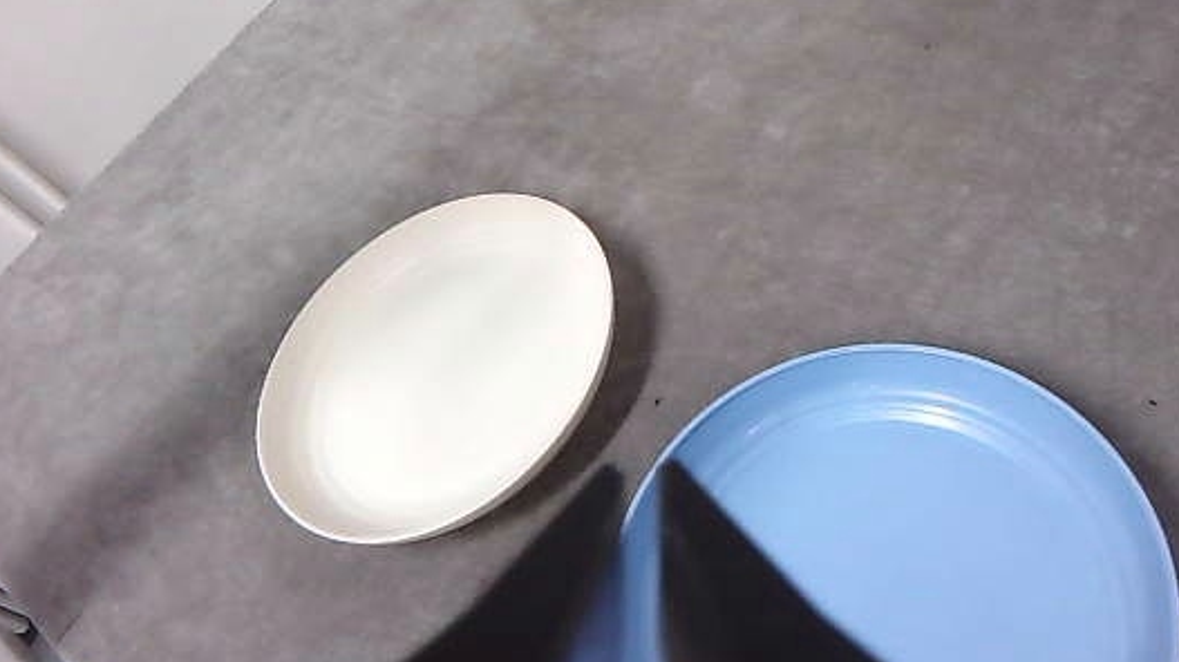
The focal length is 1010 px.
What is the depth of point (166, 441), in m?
0.58
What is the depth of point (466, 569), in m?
0.45
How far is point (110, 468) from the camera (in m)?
0.58
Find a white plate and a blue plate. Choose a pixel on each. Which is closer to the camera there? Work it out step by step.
White plate: at (444, 365), depth ≈ 52.3 cm
Blue plate: at (956, 551), depth ≈ 37.2 cm
Comparison: 37.2 < 52.3
Answer: blue plate
